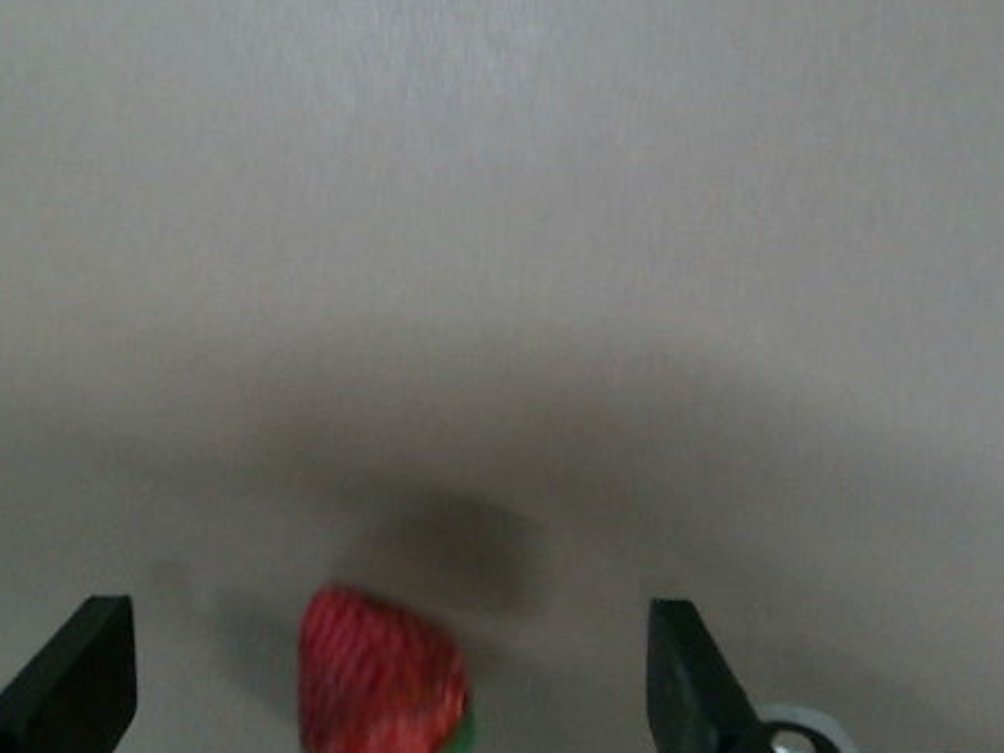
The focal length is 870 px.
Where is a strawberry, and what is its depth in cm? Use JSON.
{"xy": [379, 671], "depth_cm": 16.0}
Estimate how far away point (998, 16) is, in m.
0.16
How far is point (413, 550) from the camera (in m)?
0.17
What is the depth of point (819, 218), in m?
0.16
